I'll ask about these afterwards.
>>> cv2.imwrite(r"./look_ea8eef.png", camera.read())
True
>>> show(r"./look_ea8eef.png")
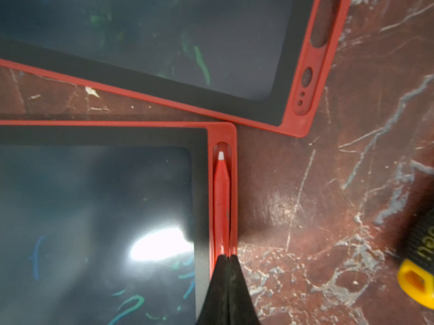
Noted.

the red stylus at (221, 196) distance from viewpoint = 0.101m.
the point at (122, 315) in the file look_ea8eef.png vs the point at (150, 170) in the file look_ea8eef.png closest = The point at (150, 170) in the file look_ea8eef.png.
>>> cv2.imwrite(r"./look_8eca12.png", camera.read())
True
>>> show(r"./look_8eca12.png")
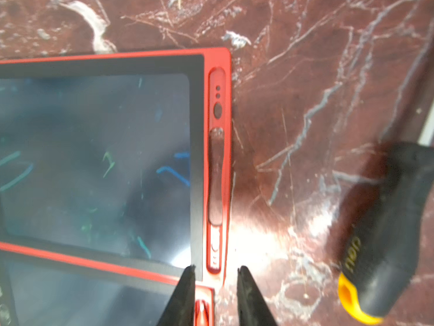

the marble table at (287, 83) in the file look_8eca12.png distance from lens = 0.109m.
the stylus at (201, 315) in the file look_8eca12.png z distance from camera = 0.145m.
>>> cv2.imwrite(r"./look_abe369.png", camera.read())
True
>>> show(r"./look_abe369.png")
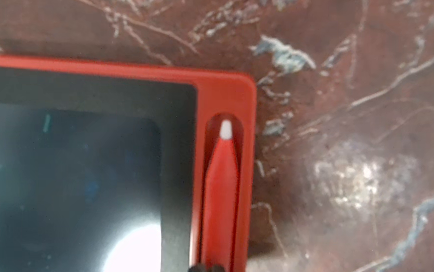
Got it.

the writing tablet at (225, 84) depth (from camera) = 0.085m.
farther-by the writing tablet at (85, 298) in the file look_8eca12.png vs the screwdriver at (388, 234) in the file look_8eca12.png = 0.074m.
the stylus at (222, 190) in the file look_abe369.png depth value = 0.092m.
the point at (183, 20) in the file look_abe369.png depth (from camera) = 0.083m.
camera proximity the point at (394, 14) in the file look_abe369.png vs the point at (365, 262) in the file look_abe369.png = The point at (394, 14) in the file look_abe369.png.
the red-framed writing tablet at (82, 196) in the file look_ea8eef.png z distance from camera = 0.106m.
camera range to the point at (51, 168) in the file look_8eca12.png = 0.150m.
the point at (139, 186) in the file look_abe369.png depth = 0.096m.
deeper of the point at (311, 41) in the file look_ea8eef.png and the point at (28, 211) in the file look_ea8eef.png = The point at (28, 211) in the file look_ea8eef.png.
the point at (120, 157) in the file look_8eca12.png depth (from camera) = 0.135m.
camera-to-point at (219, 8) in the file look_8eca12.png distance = 0.109m.
